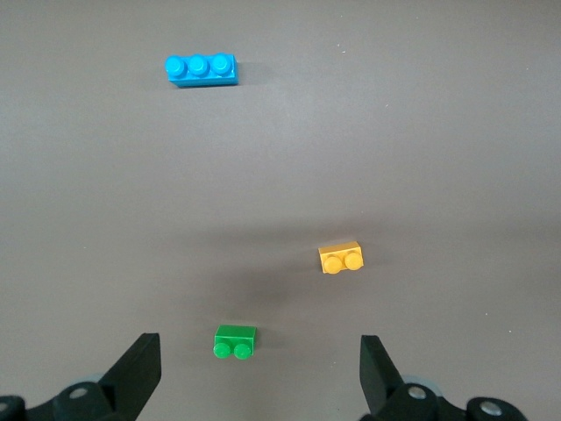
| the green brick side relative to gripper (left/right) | left |
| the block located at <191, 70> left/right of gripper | left |
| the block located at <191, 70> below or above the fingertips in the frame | above |
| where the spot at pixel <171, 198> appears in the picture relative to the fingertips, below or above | above |
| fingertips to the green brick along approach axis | 363 mm |
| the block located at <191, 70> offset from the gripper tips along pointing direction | 327 mm |
